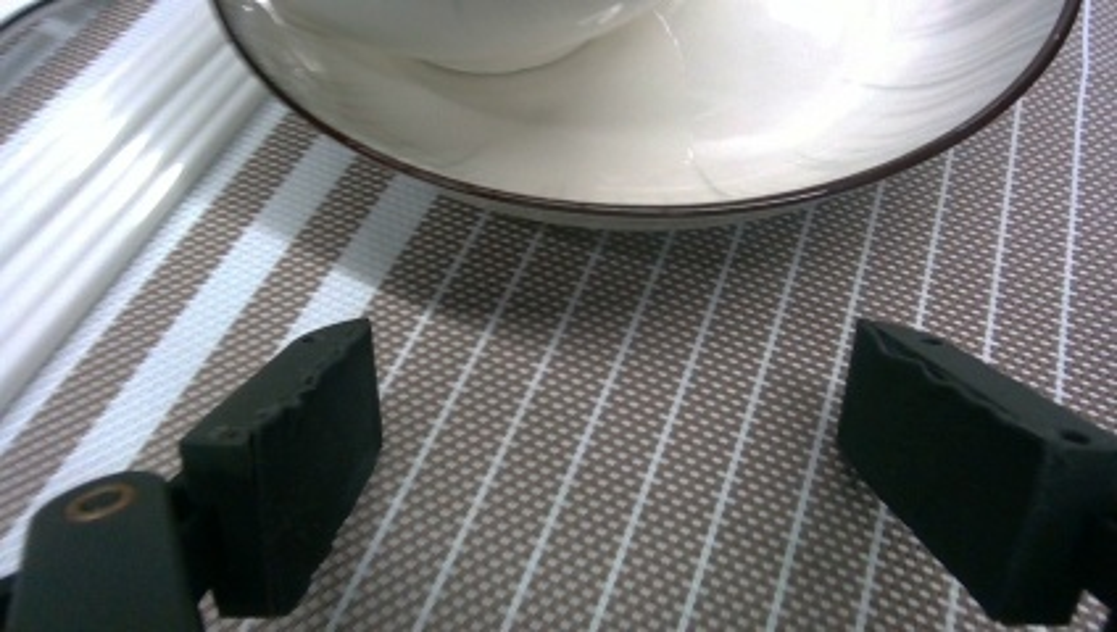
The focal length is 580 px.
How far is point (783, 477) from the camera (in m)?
0.099
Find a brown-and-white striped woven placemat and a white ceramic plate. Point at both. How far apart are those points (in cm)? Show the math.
Brown-and-white striped woven placemat: pixel (615, 491), depth ≈ 9.8 cm
White ceramic plate: pixel (741, 106), depth ≈ 12.5 cm
Gap across the image ≈ 8.2 cm
Depth gap = 12.5 - 9.8 = 2.7 cm
Distance = √(gap across the image² + depth gap²) = √(8.2² + 2.7²) = 8.6 cm
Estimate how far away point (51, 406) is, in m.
0.106
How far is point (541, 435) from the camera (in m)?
0.102
